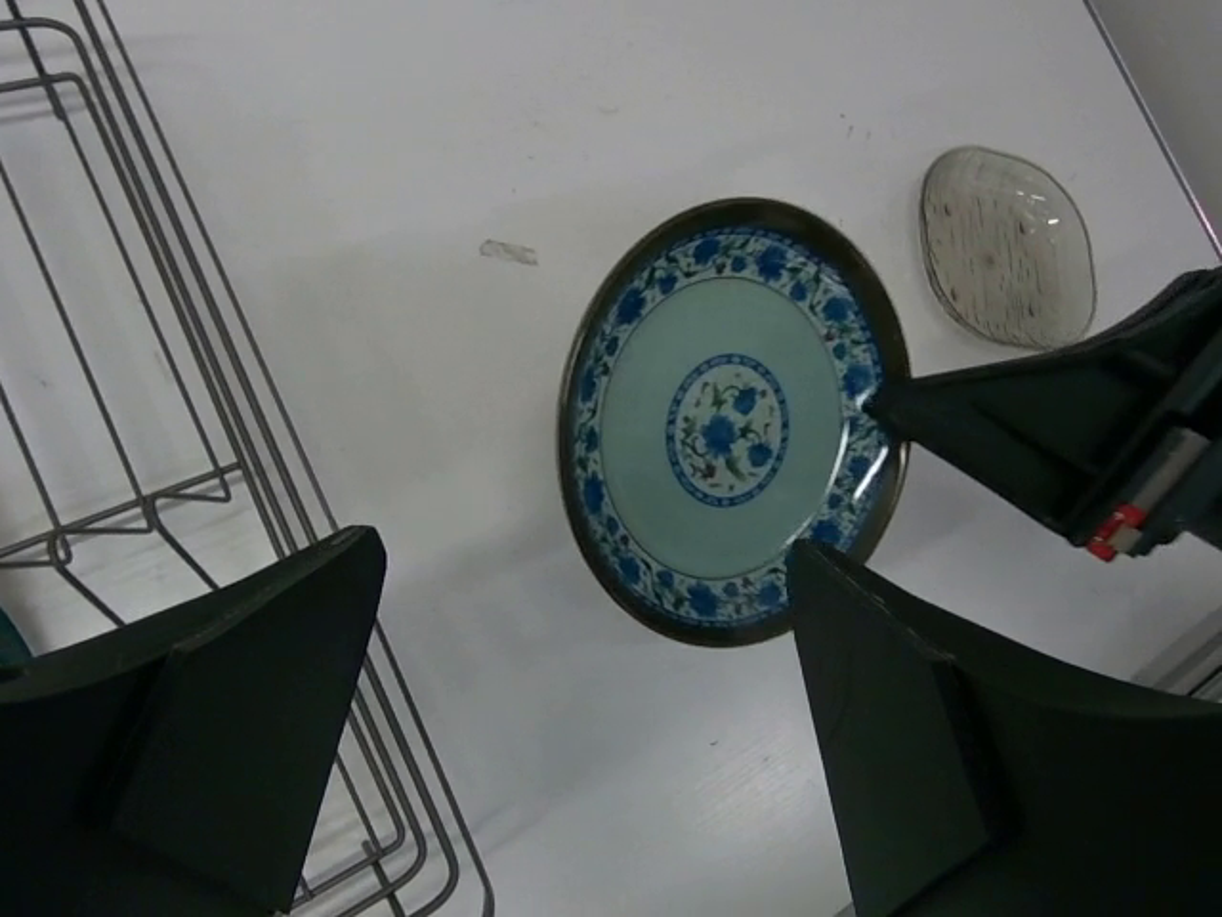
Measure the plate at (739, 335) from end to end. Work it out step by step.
True span ≈ 14.9 cm
Opposite edges: (727, 645), (737, 200)
Span in pixels = √((737 - 727)² + (645 - 200)²) = 445 px
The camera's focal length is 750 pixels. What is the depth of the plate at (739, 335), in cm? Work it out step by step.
Depth = focal length · true span / span in pixels = 750 · 14.9 / 445 = 25.1 cm
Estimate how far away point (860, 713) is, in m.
0.106
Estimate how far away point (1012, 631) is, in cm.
45.1
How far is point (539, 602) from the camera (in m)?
0.367
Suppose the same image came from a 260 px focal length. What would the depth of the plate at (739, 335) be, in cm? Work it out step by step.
Depth = focal length · true span / span in pixels = 260 · 14.9 / 445 = 8.7 cm
